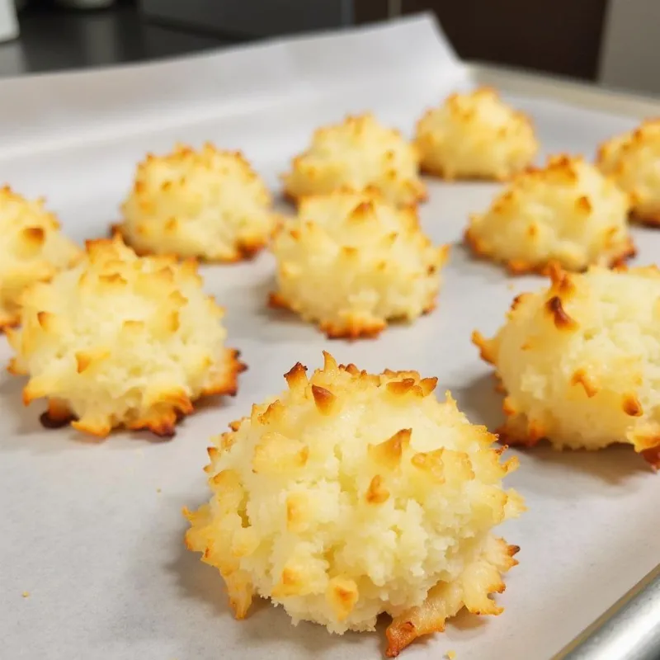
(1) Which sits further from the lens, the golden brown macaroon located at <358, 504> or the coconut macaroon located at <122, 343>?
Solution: The coconut macaroon.
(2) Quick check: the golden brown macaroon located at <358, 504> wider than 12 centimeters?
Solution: No.
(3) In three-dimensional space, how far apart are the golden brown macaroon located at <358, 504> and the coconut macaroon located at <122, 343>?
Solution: Around 7.1 centimeters.
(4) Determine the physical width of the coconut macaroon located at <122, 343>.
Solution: Around 4.6 centimeters.
